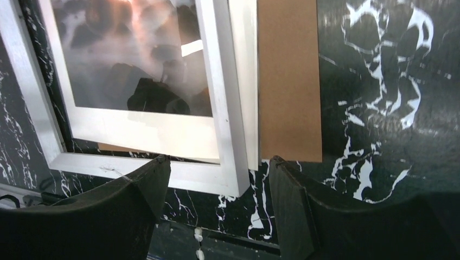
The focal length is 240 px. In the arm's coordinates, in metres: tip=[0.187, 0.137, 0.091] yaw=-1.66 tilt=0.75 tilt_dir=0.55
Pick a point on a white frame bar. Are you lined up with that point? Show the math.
White frame bar: at (222, 179)
Going straight down, the gripper lands at: (262, 129)
Gap right in the image: about -0.030 m
Gap up in the image: about -0.048 m
Image right, in the arm's axes = (cos(yaw), sin(yaw)) = (cos(-1.66), sin(-1.66)) = (-0.089, -0.996)
Image up, in the arm's axes = (-sin(yaw), cos(yaw)) = (0.996, -0.089)
Move = gap right * image right + gap up * image up = -0.030 * (-0.089, -0.996) + (-0.048) * (0.996, -0.089) = (-0.045, 0.034) m
Target = tip + move = (0.187, 0.137) + (-0.045, 0.034) = (0.142, 0.171) m
Distance to move = sqrt((-0.045)^2 + 0.034^2) = 0.056 m
Lined up (within 0.02 m)? 0.056 >= 0.02, so no
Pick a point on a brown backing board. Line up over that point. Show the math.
Brown backing board: at (288, 23)
Going straight down, the gripper lands at: (262, 129)
Gap right in the image: about 0.018 m
Gap up in the image: about 0.088 m
Image right, in the arm's axes = (cos(yaw), sin(yaw)) = (cos(-1.66), sin(-1.66)) = (-0.089, -0.996)
Image up, in the arm's axes = (-sin(yaw), cos(yaw)) = (0.996, -0.089)
Move = gap right * image right + gap up * image up = 0.018 * (-0.089, -0.996) + 0.088 * (0.996, -0.089) = (0.086, -0.026) m
Target = tip + move = (0.187, 0.137) + (0.086, -0.026) = (0.273, 0.111) m
Distance to move = sqrt(0.086^2 + (-0.026)^2) = 0.090 m
Lined up before the move (within 0.02 m)? 0.090 >= 0.02, so no
